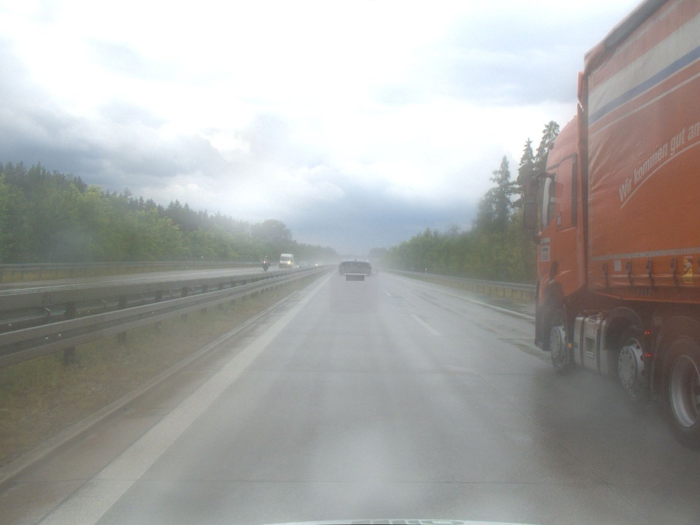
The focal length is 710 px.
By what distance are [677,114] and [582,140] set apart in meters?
2.78

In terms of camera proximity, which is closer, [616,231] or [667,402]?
[667,402]

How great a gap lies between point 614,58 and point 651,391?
3.49 meters

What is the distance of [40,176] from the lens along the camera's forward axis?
43.6 m

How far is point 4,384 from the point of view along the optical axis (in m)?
7.28

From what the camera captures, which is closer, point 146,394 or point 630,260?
point 630,260

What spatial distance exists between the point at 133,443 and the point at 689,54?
223 inches

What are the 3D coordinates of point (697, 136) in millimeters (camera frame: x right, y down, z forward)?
(2955, -1025, 5922)

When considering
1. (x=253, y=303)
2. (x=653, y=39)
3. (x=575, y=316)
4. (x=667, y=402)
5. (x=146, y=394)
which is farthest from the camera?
(x=253, y=303)

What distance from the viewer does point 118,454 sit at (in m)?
5.65

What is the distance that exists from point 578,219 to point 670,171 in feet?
8.55

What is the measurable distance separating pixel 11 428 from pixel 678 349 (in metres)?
5.95

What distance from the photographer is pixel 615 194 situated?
25.2ft

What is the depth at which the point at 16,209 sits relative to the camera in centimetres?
4057

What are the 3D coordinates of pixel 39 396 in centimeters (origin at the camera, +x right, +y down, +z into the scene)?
(-318, 131, 734)

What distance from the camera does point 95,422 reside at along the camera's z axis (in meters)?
6.77

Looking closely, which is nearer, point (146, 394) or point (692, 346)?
point (692, 346)

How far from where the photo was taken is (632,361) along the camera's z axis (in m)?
7.65

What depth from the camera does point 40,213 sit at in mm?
43710

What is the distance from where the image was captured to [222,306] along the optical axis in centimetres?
1922

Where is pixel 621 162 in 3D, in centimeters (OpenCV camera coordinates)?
(294, -103, 756)

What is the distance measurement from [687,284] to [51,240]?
145 feet

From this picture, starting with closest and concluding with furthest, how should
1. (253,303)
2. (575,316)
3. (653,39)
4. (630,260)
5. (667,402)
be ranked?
(667,402) < (653,39) < (630,260) < (575,316) < (253,303)
